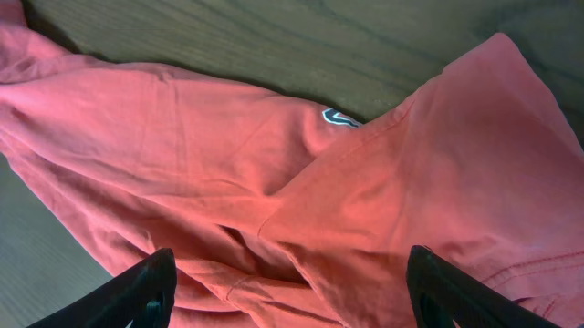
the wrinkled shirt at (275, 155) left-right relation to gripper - Left
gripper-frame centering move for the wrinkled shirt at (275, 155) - 1.2 cm to the left; 2.2 cm down
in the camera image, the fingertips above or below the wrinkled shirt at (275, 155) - Below
